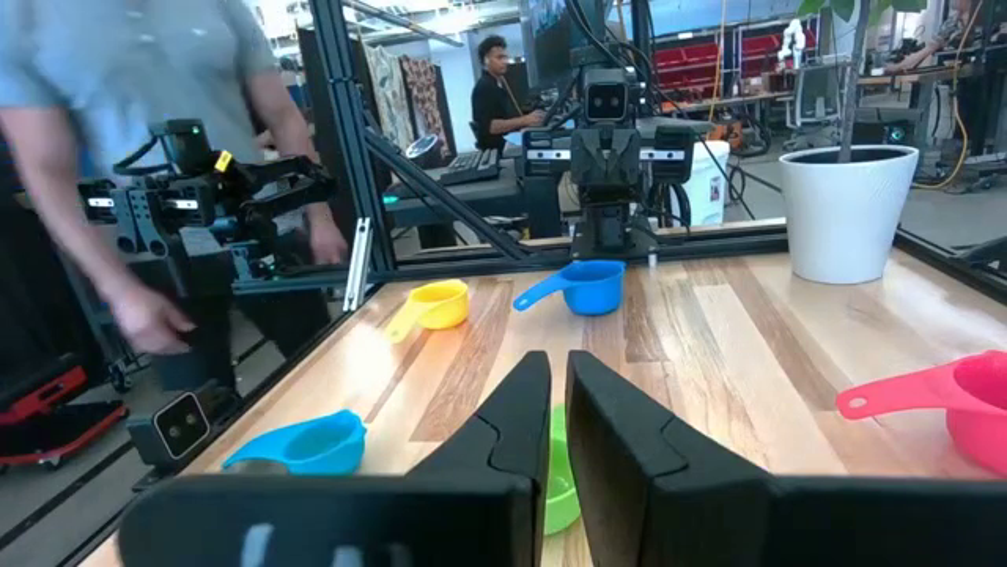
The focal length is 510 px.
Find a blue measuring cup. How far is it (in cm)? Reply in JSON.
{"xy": [589, 281], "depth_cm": 61.7}
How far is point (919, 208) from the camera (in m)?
3.53
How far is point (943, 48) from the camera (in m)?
4.04
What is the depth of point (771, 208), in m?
3.38
